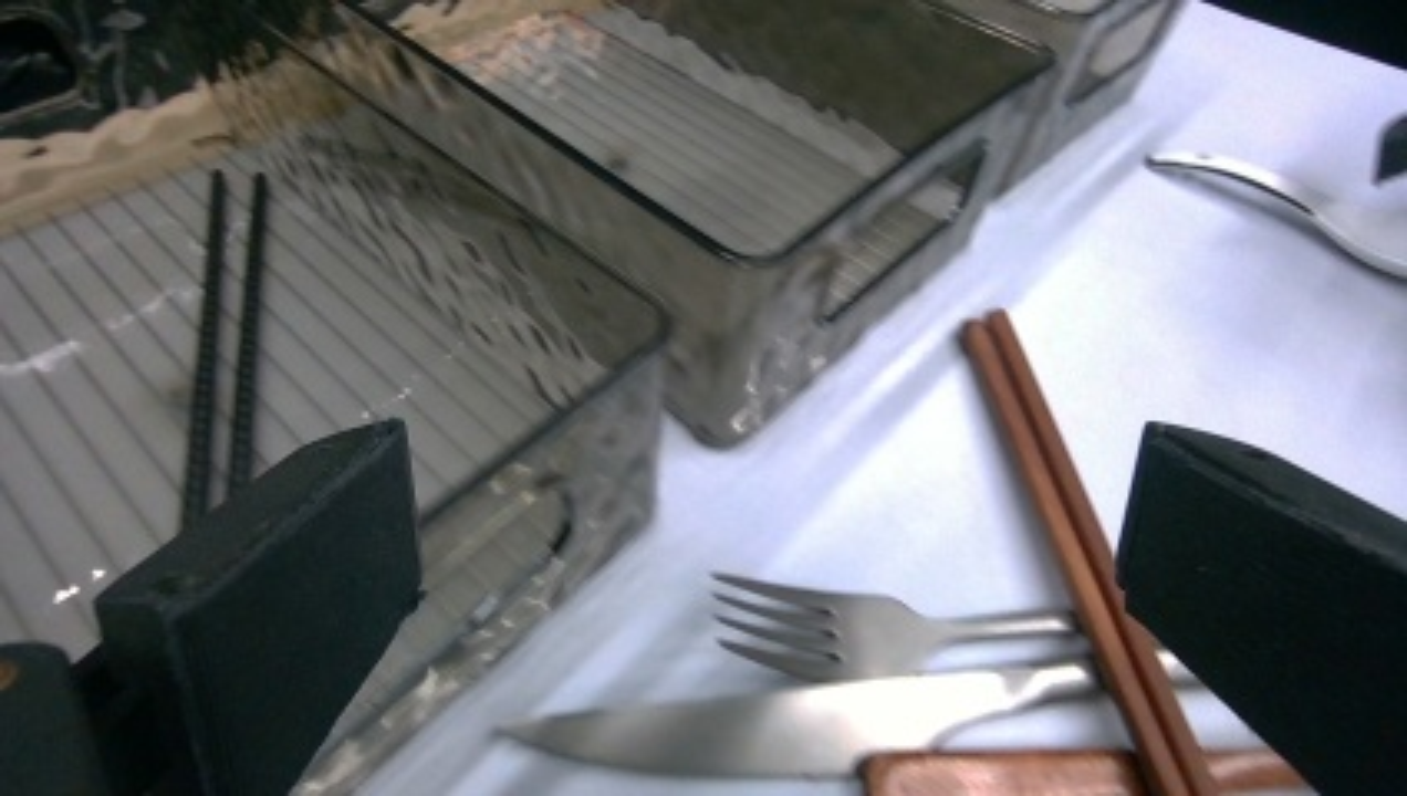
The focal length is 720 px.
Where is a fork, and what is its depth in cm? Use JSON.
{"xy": [841, 638], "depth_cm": 18.3}
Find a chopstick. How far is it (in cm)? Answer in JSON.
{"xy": [1169, 754], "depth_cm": 16.1}
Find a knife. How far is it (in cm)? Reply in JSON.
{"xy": [798, 731], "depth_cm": 16.9}
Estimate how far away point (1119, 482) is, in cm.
22.3
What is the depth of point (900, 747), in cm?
16.9
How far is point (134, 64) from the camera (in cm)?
26.0
